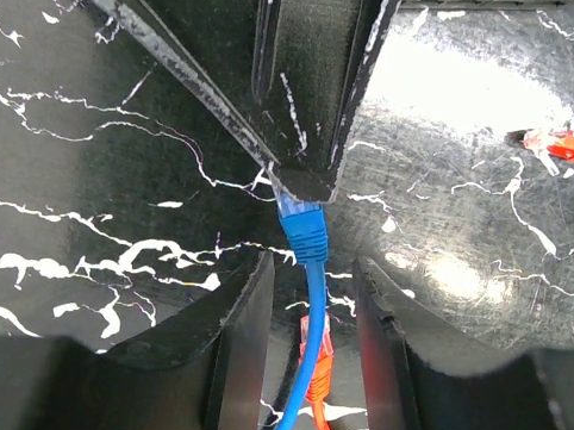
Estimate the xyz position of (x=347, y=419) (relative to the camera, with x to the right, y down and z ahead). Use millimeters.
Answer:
(30, 101, 227)

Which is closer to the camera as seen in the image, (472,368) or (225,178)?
(472,368)

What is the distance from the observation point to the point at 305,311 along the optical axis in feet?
0.701

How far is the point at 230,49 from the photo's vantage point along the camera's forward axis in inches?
3.65

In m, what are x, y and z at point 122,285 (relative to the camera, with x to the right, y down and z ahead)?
(-0.073, 0.031, 0.212)

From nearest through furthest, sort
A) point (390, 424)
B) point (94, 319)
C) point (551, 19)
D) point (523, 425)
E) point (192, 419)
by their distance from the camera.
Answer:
point (523, 425), point (192, 419), point (390, 424), point (551, 19), point (94, 319)

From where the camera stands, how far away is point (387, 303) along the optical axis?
0.341ft

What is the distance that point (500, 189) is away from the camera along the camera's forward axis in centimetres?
19.9

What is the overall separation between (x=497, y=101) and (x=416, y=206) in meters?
0.056

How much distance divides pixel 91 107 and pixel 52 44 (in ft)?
0.090

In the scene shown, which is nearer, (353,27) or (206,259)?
(353,27)

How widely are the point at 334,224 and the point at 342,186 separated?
17mm

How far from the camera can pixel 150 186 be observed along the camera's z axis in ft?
0.660

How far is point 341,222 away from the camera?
0.204 metres

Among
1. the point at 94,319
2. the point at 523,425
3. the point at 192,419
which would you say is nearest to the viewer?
the point at 523,425

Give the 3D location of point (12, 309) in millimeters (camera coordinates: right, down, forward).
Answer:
(-123, 42, 216)

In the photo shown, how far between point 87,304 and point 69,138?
74 millimetres

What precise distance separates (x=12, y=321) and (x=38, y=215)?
0.052 meters

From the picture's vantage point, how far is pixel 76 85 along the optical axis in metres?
0.192

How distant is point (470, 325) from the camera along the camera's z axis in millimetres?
214

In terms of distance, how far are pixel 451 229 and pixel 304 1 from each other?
14.3 centimetres

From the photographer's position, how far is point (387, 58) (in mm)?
187

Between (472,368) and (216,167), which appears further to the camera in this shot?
(216,167)
